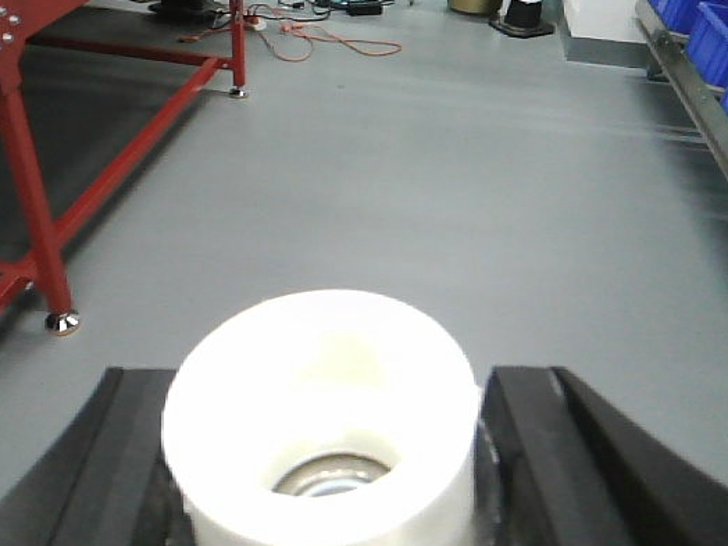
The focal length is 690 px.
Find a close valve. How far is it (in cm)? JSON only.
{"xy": [320, 432], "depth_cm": 11.8}
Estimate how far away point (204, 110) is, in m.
2.564
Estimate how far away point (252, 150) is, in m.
2.336
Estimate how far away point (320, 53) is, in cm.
302.3
